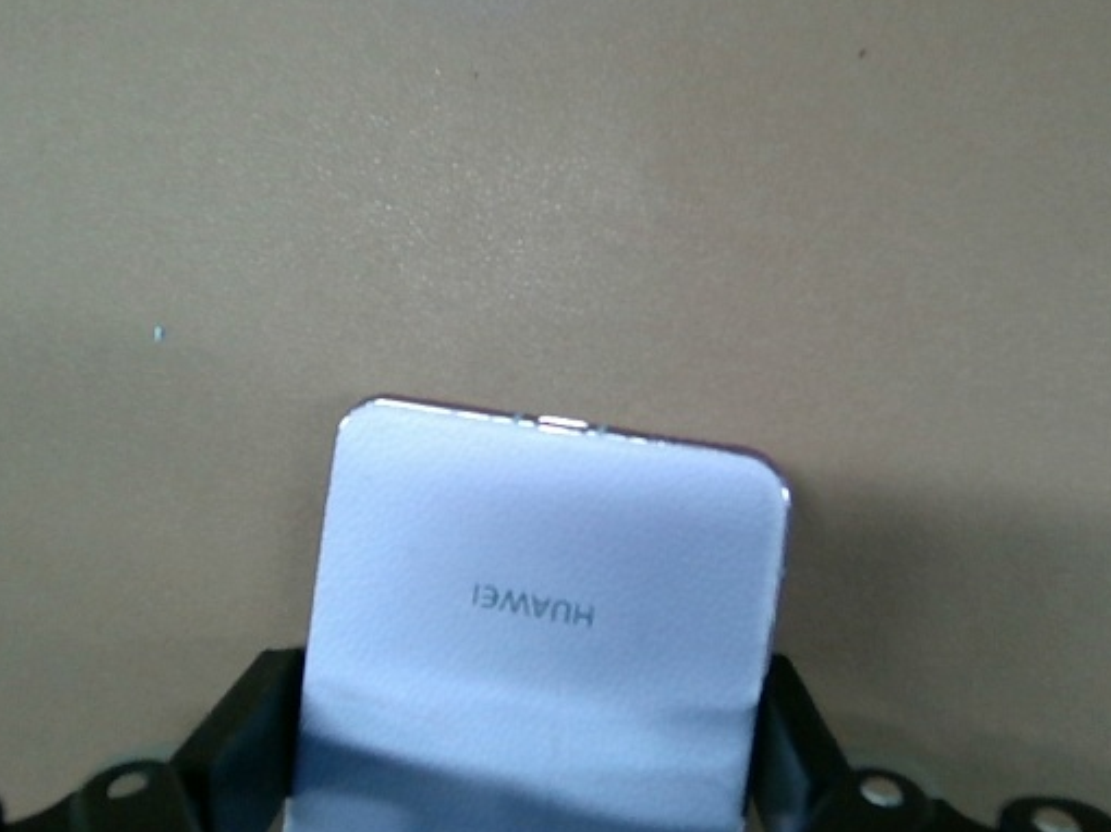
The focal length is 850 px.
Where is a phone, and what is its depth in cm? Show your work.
Pixel: (547, 589)
Opposite edges: (308, 640), (757, 699)
Apparent size = sqrt((757 - 308)^2 + (699 - 640)^2) = 453 px
True size ≈ 7.2 cm
Depth = focal length * true size / apparent size = 850 * 7.2 / 453 = 13.5 cm
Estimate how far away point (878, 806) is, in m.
0.10
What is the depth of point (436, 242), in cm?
15.1
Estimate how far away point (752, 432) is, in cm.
14.7
